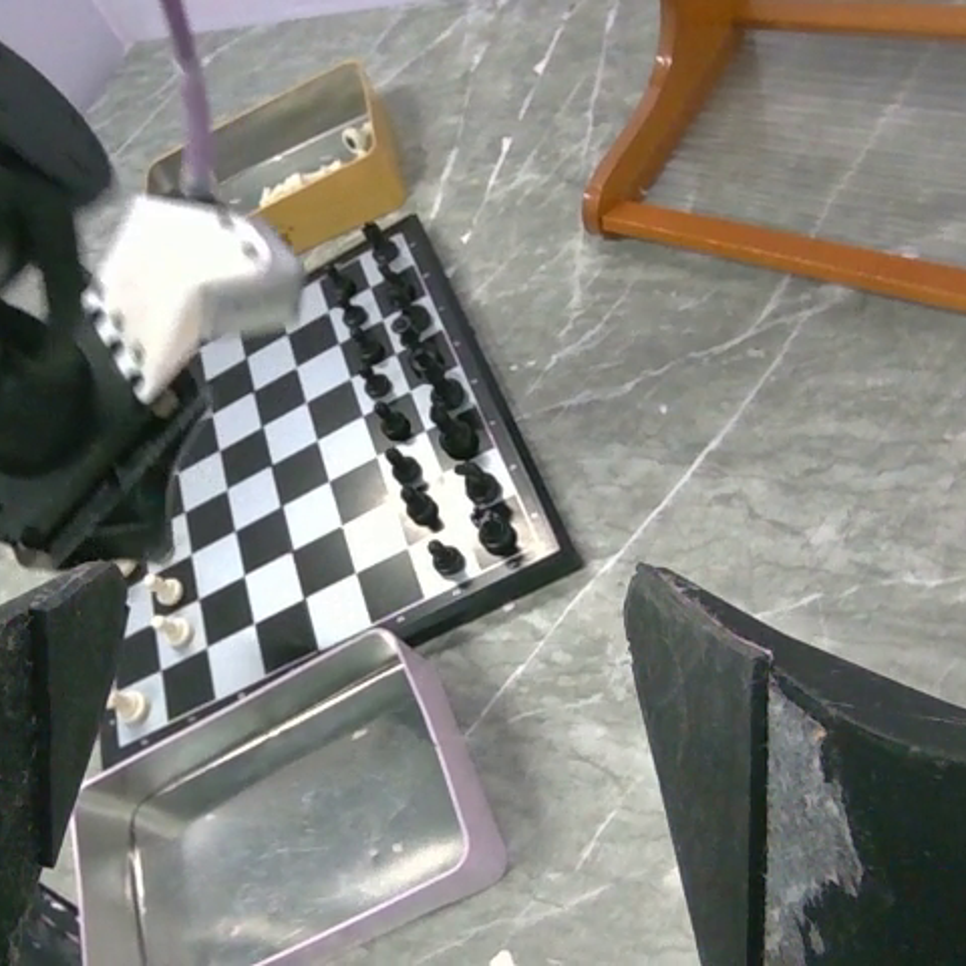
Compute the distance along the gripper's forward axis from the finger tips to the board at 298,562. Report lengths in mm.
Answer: 196
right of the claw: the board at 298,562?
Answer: No.
